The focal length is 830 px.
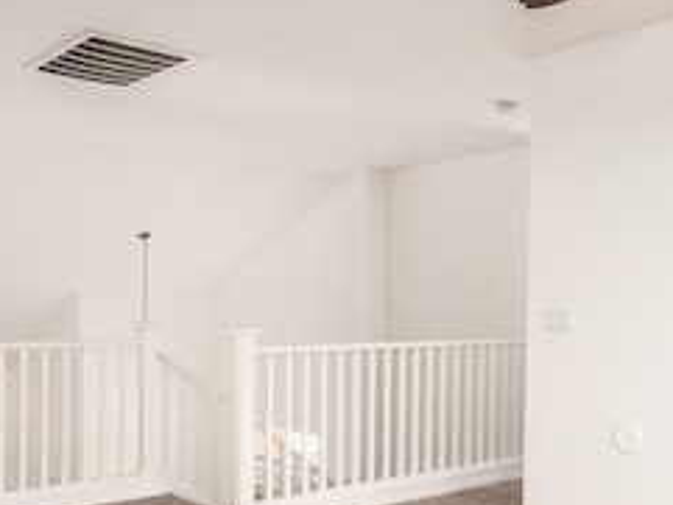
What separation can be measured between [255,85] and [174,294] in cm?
340

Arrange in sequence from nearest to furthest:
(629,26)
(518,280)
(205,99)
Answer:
(629,26)
(205,99)
(518,280)

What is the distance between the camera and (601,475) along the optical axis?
11.0 feet

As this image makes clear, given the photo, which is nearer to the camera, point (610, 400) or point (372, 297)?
point (610, 400)

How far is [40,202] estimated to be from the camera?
5964 mm

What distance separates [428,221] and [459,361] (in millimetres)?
1761

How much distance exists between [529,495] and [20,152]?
3821 millimetres

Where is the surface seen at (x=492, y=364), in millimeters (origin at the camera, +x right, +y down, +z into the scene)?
(958, 679, 4877)

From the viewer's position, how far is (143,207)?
6.34 meters

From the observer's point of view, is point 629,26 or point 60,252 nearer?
point 629,26

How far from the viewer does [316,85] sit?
4.29m

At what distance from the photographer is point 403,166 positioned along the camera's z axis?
6.47 meters

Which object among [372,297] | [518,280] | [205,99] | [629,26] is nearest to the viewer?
[629,26]

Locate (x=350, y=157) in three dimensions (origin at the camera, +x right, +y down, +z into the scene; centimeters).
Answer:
(14, -67, 609)

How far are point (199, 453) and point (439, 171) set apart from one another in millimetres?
2752

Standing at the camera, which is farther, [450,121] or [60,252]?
[60,252]

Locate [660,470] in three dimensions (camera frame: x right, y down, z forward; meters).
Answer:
(1.31, 0.88, 3.12)

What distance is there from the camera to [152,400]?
484 centimetres

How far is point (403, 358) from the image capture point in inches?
180

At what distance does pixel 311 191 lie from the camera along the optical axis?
6.86 meters

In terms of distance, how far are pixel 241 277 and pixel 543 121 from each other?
4115mm

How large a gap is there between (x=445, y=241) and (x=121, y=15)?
326cm

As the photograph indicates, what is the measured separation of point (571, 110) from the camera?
3.61 metres
